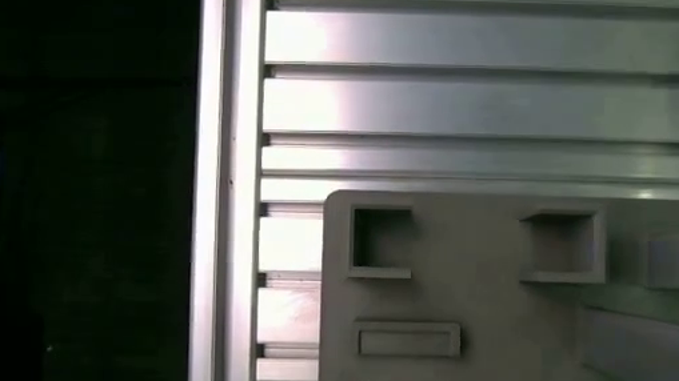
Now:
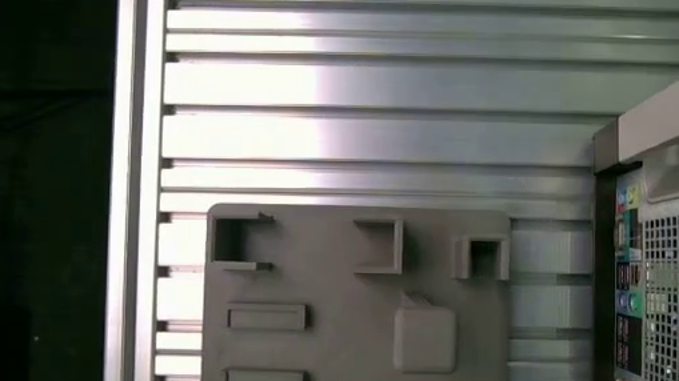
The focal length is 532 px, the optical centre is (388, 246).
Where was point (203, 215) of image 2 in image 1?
[317, 206]
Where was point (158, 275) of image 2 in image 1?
[257, 283]
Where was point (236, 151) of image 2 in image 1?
[358, 124]
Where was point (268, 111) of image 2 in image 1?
[399, 74]
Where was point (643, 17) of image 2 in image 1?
out of view
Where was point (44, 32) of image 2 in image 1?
[58, 18]
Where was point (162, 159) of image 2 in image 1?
[261, 134]
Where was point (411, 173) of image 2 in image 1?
[581, 154]
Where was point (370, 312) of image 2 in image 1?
[535, 331]
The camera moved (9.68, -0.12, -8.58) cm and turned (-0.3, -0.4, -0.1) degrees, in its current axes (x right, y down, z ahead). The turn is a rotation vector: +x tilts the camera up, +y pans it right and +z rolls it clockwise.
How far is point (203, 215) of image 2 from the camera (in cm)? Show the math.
Match in image 1: (317, 206)
Lens distortion: small
Corrected for the turn = (317, 206) rotated by (0.3, 0.4, 0.1) degrees = (321, 203)
Parallax in x = 321 − 203 = 118 px
Pixels from centre = 321 − 388 = -67 px
Depth = (focal length × move right − pixels from centre × move ahead) ÷ parallax = (532 × 9.68 − (-67) × (-8.58)) ÷ 118 = (5149.76 − 574.86) ÷ 118 = 4574.9 ÷ 118 = 38.8 cm
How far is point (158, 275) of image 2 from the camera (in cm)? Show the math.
Match in image 1: (257, 283)
Lens distortion: small
Corrected for the turn = (257, 283) rotated by (0.3, 0.4, 0.1) degrees = (261, 280)
Parallax in x = 261 − 158 = 103 px
Pixels from centre = 261 − 388 = -127 px
Depth = (focal length × move right − pixels from centre × move ahead) ÷ parallax = (532 × 9.68 − (-127) × (-8.58)) ÷ 103 = (5149.76 − 1089.66) ÷ 103 = 4060.1 ÷ 103 = 39.4 cm
